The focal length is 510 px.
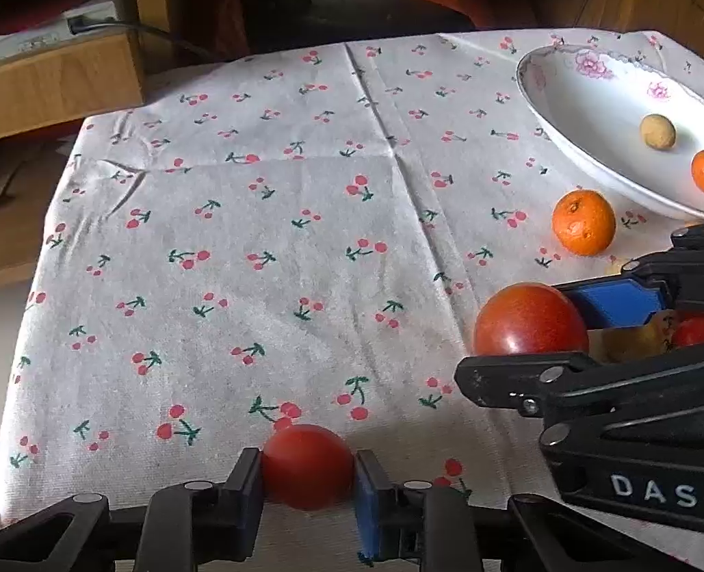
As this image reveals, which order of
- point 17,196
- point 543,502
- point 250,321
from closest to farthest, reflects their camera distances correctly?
point 543,502 < point 250,321 < point 17,196

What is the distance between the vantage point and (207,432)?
170 millimetres

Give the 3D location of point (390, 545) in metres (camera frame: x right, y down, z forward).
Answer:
(0.009, 0.057, 0.102)

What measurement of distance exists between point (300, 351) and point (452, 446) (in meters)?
0.068

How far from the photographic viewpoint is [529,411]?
14.7 cm

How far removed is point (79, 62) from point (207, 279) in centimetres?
19.5

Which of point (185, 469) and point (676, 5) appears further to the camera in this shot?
point (676, 5)

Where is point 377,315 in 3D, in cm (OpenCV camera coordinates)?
(1.1, 1.2, 20.8)

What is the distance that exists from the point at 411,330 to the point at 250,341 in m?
0.064

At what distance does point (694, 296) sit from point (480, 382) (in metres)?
0.081

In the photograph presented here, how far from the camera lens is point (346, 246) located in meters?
0.232

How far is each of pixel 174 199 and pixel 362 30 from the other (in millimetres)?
282

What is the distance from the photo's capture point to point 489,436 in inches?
6.95

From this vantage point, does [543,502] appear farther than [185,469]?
No

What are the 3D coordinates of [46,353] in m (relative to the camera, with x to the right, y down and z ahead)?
(-0.127, 0.025, 0.185)

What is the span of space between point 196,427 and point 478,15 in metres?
0.406

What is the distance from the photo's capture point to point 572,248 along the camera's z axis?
23.0cm

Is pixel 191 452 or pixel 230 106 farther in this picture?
pixel 230 106

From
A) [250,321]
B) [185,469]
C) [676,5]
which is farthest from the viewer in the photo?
[676,5]

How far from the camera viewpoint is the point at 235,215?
24.2 cm

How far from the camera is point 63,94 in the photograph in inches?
11.43

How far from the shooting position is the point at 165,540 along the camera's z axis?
0.245ft

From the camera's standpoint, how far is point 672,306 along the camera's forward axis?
152 mm
